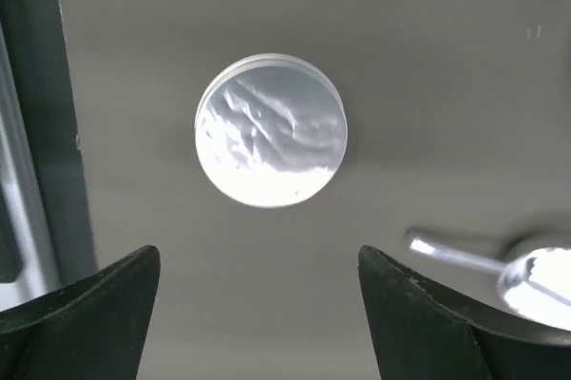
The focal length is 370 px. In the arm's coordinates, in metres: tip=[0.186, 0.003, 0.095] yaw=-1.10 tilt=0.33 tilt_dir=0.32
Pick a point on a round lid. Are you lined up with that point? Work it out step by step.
Round lid: at (271, 130)
Where the gripper would land: (252, 175)
Offset right in the image ≈ 0.011 m
Offset up in the image ≈ 0.025 m
Image right, in the arm's axes = (cos(yaw), sin(yaw)) = (cos(-1.10), sin(-1.10)) = (0.454, -0.891)
Image up, in the arm's axes = (-sin(yaw), cos(yaw)) = (0.891, 0.454)
Move = offset right · image right + offset up · image up = 0.011 · (0.454, -0.891) + 0.025 · (0.891, 0.454) = (0.027, 0.002) m
Target = tip + move = (0.186, 0.003) + (0.027, 0.002) = (0.213, 0.005) m
Length of the move = √(0.027² + 0.002²) = 0.027 m
Lined up (within 0.02 m)? 0.027 ≥ 0.02, so no
